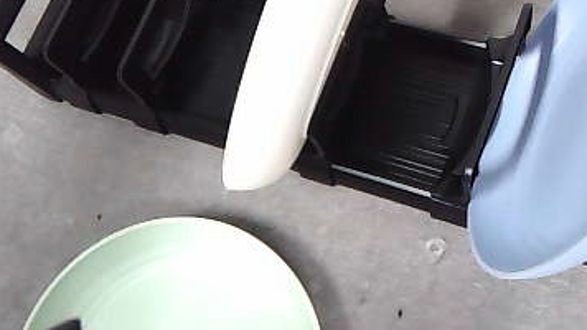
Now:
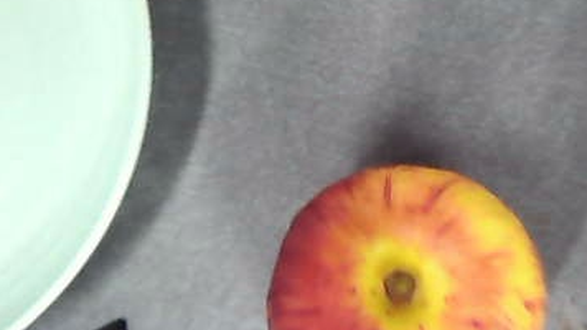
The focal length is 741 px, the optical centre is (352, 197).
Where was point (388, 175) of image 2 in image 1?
out of view
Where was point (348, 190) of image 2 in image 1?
out of view
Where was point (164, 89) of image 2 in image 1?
out of view
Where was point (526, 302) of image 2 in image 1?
out of view
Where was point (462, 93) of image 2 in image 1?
out of view
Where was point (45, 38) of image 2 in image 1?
out of view
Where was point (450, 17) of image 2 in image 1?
out of view
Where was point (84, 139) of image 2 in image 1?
out of view
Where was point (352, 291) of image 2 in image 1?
out of view
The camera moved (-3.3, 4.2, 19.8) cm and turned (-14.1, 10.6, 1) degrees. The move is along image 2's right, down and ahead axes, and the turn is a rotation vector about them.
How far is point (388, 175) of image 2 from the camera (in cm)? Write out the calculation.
Match in image 1: out of view, so can't triangulate
Estimated depth ≈ 18.3 cm
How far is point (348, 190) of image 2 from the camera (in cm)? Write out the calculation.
Match in image 1: out of view, so can't triangulate
Estimated depth ≈ 18.2 cm
